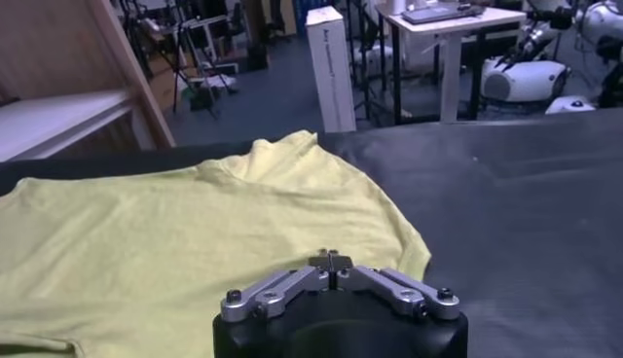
closest between the surface at x=128, y=276 and the surface at x=127, y=190 ... the surface at x=128, y=276
range to the cloth @ x=176, y=233 ... 0.331 m
lens-to-surface at x=234, y=169 distance ... 0.423 m
